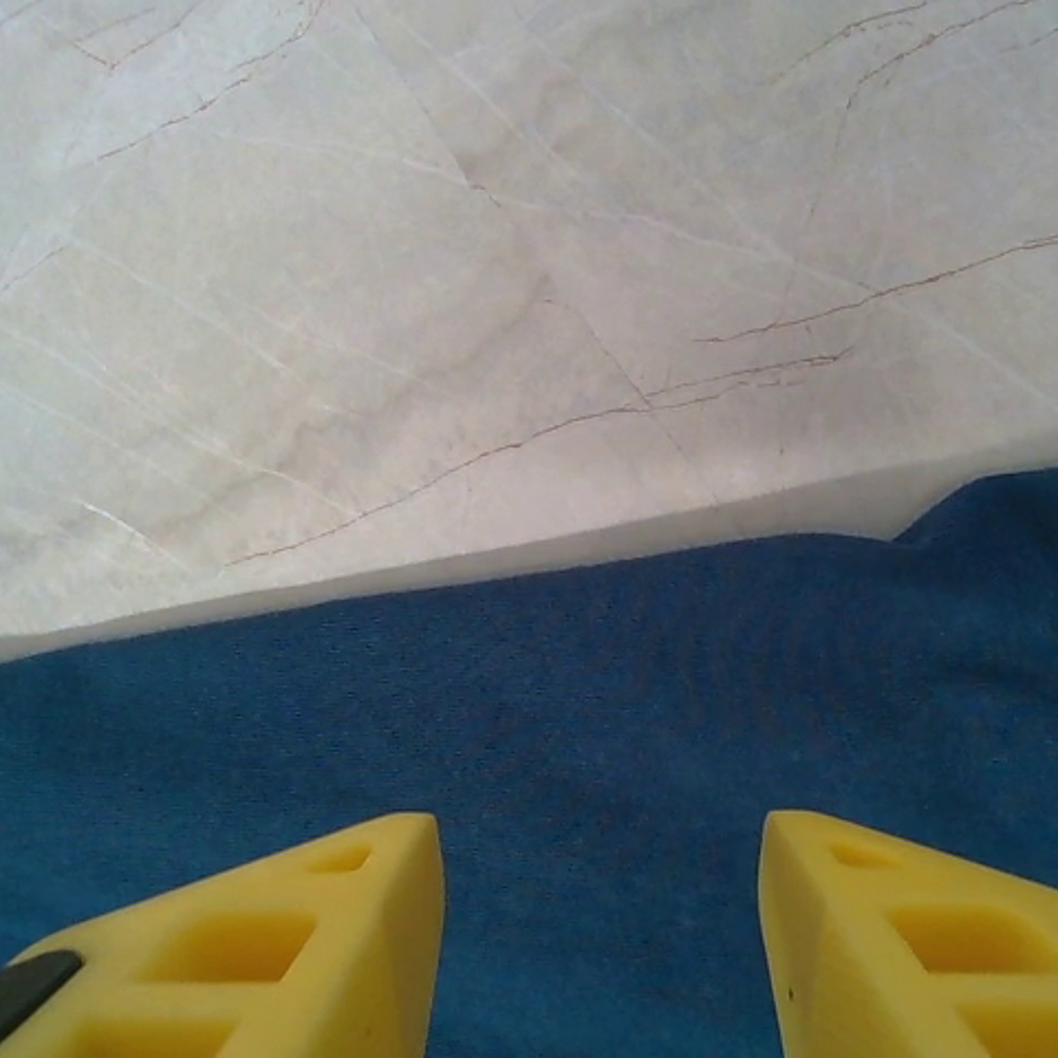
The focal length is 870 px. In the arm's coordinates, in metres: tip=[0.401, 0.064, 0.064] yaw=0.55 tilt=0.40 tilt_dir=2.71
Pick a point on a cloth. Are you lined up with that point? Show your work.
Cloth: at (620, 662)
Spot straight below the gripper: (666, 709)
Gap right in the image ≈ -0.007 m
Gap up in the image ≈ 0.008 m
Image right, in the arm's axes = (cos(yaw), sin(yaw)) = (cos(0.55), sin(0.55)) = (0.853, 0.523)
Image up, in the arm's axes = (-sin(yaw), cos(yaw)) = (-0.523, 0.853)
Move = gap right * image right + gap up * image up = -0.007 * (0.853, 0.523) + 0.008 * (-0.523, 0.853) = (-0.010, 0.003) m
Goal = tip + move = (0.401, 0.064) + (-0.010, 0.003) = (0.391, 0.067) m
Distance to move = sqrt((-0.010)^2 + 0.003^2) = 0.010 m
Lined up (within 0.02 m)? 0.010 < 0.02, so yes
